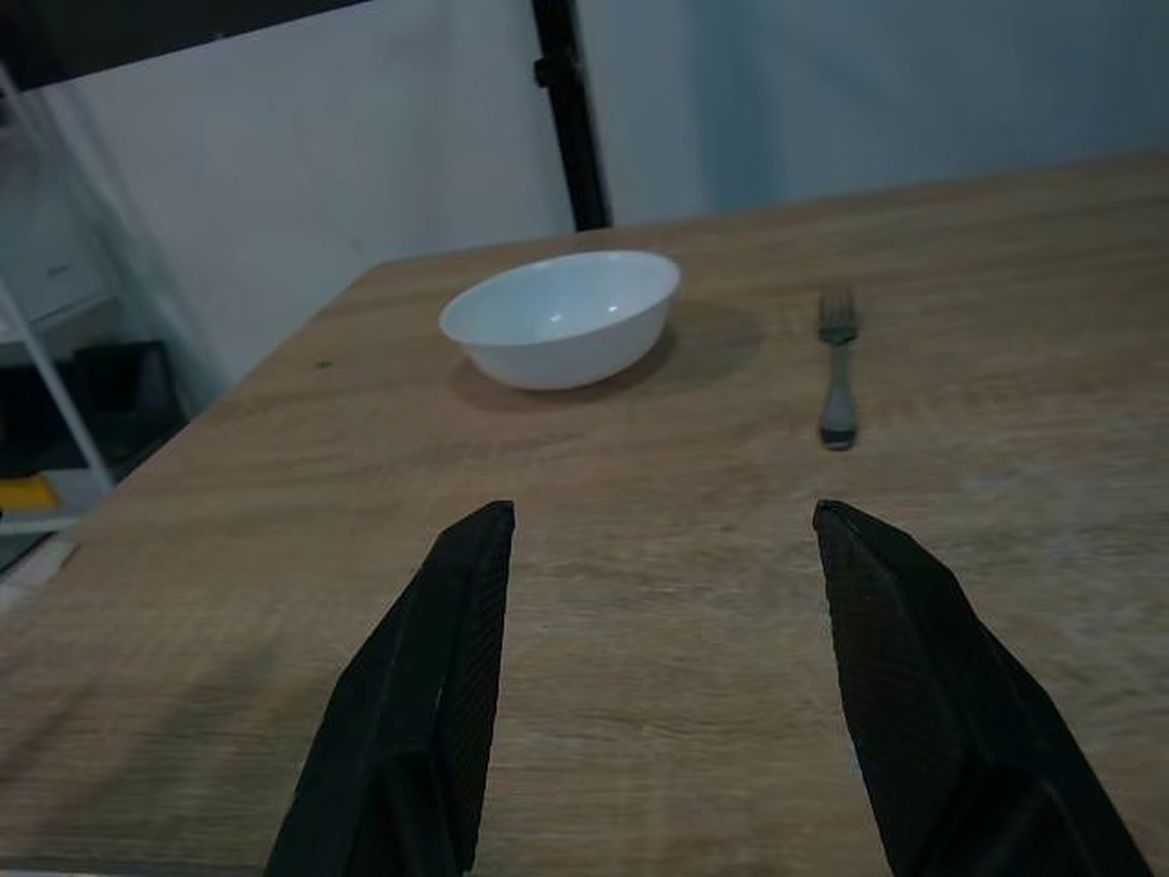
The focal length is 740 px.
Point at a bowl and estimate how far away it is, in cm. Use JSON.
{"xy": [558, 318], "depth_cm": 50.6}
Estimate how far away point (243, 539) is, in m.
0.35
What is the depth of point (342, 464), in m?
0.41
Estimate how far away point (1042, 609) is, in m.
0.23
